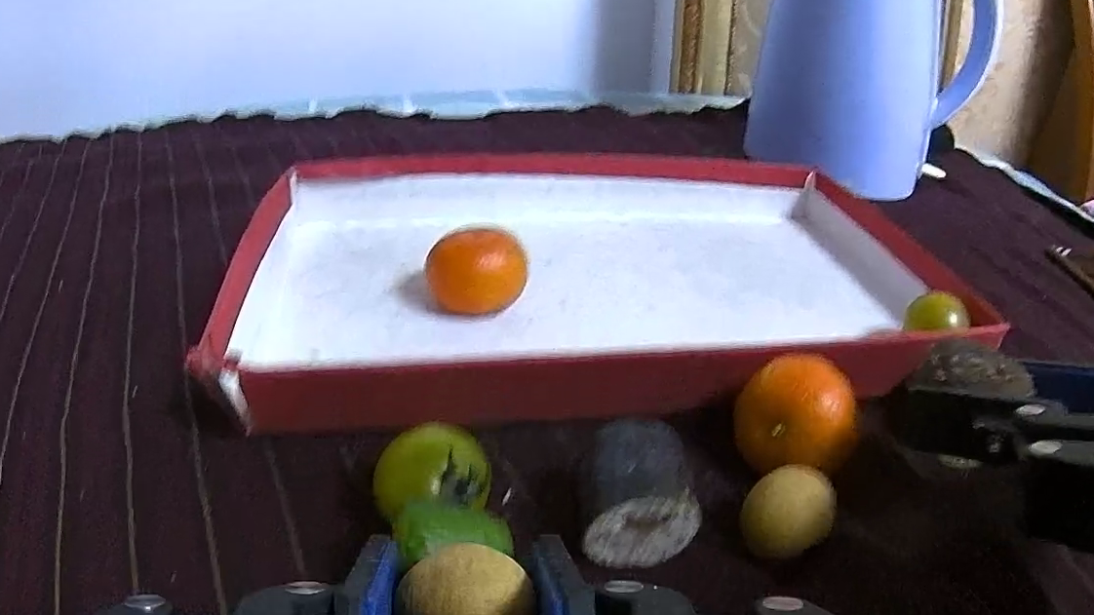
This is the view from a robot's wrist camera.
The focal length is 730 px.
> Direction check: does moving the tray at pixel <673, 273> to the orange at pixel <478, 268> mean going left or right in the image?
left
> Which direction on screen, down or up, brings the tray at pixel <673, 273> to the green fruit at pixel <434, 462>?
down
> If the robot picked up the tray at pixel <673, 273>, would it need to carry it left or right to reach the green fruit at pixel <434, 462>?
left
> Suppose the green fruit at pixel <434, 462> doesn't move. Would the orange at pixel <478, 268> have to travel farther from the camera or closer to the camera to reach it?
closer
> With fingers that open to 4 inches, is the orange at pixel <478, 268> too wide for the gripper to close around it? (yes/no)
No.
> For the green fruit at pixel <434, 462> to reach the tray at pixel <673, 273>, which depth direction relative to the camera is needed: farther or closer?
farther
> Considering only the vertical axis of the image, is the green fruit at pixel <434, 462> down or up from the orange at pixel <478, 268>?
down
